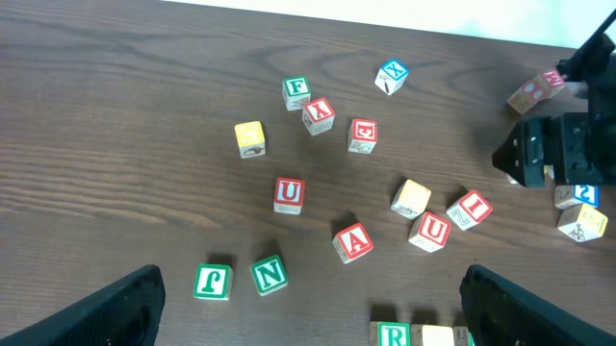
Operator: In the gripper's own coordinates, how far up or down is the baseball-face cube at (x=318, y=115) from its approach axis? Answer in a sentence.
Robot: The TCP, moving up or down in the gripper frame to center on the baseball-face cube at (x=318, y=115), needs to go 3.2 cm down.
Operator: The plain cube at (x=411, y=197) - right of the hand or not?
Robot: yes
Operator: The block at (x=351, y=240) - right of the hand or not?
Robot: yes
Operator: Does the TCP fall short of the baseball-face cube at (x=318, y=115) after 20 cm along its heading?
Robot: yes
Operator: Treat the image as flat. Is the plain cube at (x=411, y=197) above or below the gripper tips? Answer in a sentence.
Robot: The plain cube at (x=411, y=197) appears above the gripper tips in the image.
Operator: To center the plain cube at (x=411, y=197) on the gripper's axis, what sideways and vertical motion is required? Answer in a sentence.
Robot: The alignment correction needed for the plain cube at (x=411, y=197) in the gripper's own frame is 11.1 cm right and 10.3 cm down.
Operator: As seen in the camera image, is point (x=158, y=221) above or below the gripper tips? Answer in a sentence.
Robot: Point (x=158, y=221) appears above the gripper tips in the camera image.
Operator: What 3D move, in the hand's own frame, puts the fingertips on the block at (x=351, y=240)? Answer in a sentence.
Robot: In the gripper's frame, the offset from the fingertips to the block at (x=351, y=240) is 4.2 cm right, 13.0 cm down and 18.6 cm forward.
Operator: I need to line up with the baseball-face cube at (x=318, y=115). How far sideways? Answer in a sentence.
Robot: To be in line with the baseball-face cube at (x=318, y=115), the fingertips should slide 0.9 cm right.
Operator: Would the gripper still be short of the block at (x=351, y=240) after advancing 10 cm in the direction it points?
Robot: yes
